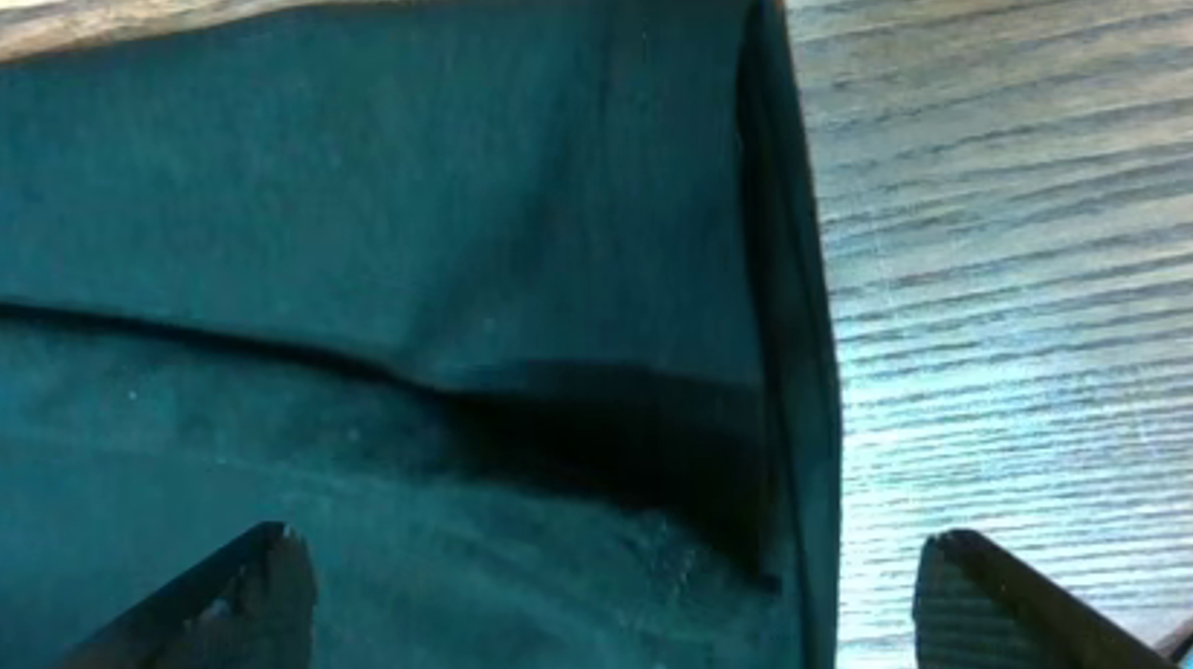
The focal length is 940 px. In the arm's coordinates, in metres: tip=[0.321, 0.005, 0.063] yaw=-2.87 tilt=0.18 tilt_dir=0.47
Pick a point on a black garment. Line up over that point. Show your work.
Black garment: at (314, 267)
Spot straight below the gripper: (684, 276)
Error right in the image ≈ -0.065 m
Error up in the image ≈ -0.006 m
Image right, in the arm's axes = (cos(yaw), sin(yaw)) = (cos(-2.87), sin(-2.87)) = (-0.963, -0.268)
Image up, in the arm's axes = (-sin(yaw), cos(yaw)) = (0.268, -0.963)
Move = error right × image right + error up × image up = -0.065 × (-0.963, -0.268) + (-0.006) × (0.268, -0.963) = (0.061, 0.023) m
Target = tip + move = (0.321, 0.005) + (0.061, 0.023) = (0.382, 0.028) m
Length of the move = √(0.061² + 0.023²) = 0.065 m
Lined up before moving (within 0.02 m)? 0.065 ≥ 0.02, so no
